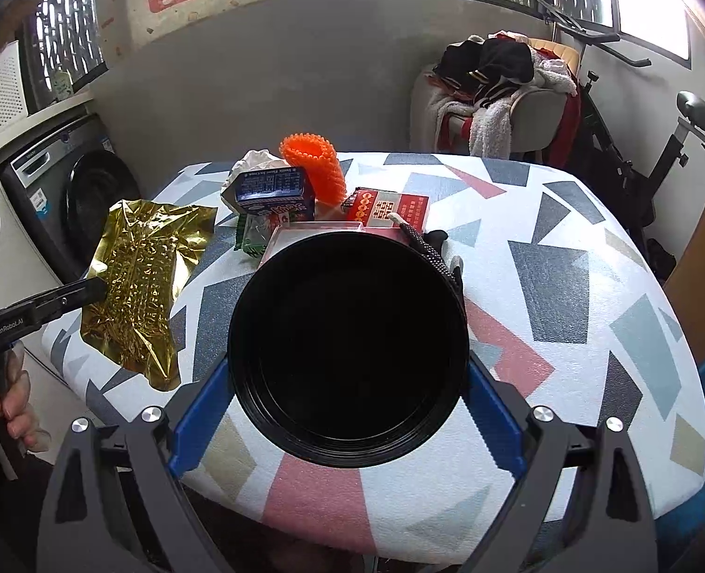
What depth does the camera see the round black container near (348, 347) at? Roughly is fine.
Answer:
about 123 mm
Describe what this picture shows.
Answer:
A gripper's two jaws are on either side of a round black container over a table with a geometric-patterned cover, with small boxes and an orange textured object behind it, a gold foil packet held by another tool at the left, and a washing machine, a chair piled with clothes and an exercise bike in the background.
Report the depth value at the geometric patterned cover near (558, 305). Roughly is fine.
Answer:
about 234 mm
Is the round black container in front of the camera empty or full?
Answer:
It looks empty.
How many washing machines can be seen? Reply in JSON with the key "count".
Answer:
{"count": 1}
